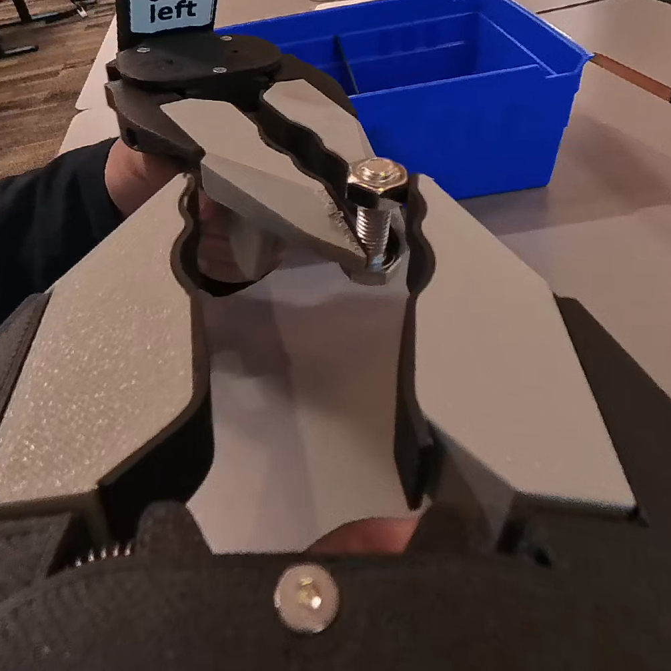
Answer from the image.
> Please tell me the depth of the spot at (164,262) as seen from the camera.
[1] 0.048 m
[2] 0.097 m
[2]
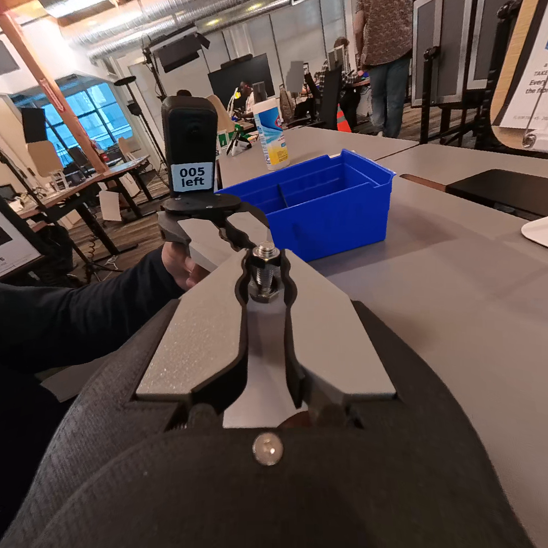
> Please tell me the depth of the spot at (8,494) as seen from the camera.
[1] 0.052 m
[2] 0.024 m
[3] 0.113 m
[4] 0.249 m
[4]
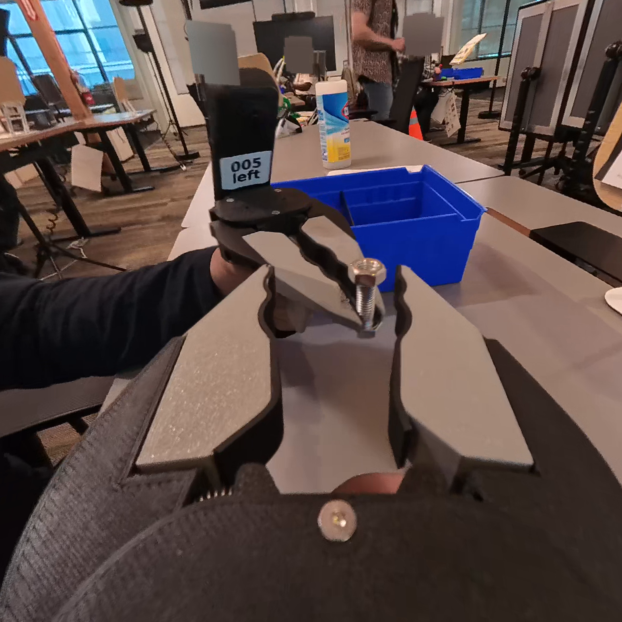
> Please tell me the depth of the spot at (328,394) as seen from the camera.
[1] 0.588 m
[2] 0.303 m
[2]
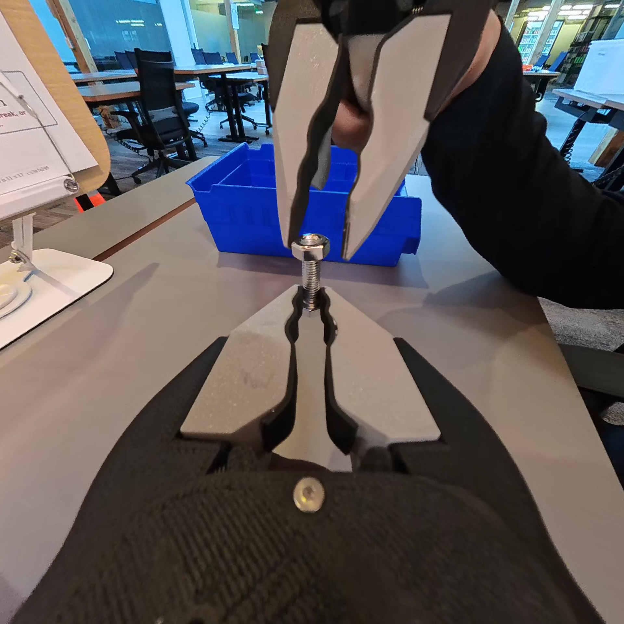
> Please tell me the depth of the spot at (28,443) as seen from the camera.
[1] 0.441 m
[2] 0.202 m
[2]
